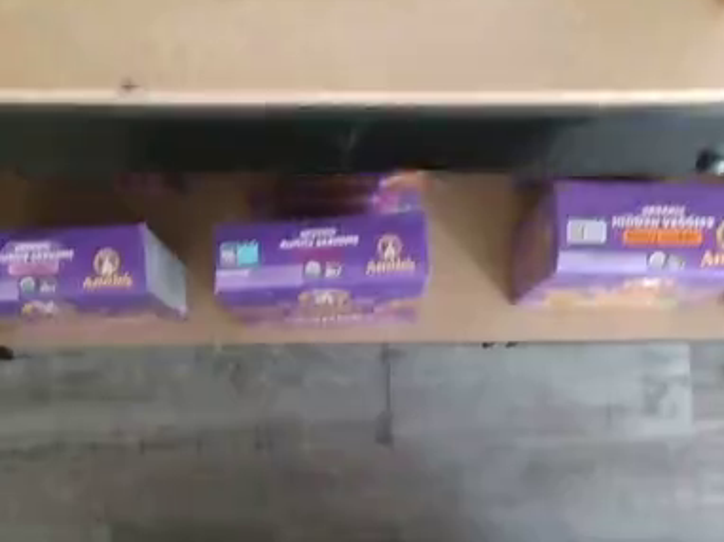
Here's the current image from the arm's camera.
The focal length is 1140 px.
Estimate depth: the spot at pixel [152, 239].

792 mm

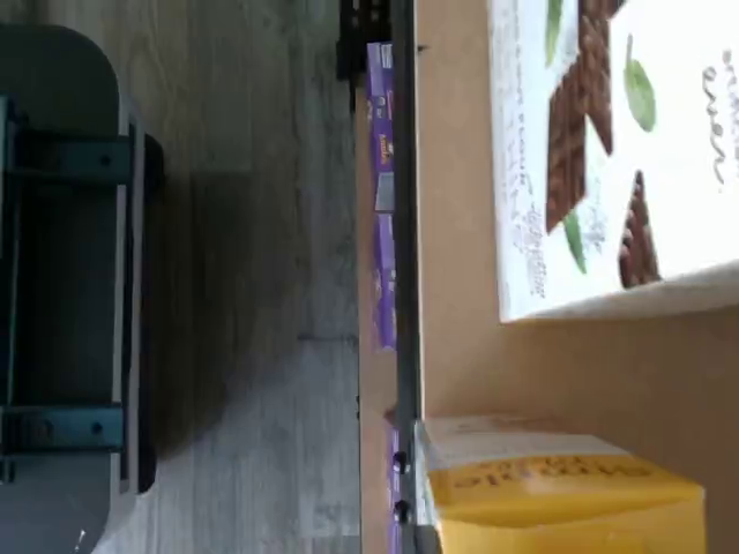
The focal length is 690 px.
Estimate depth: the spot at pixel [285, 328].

997 mm

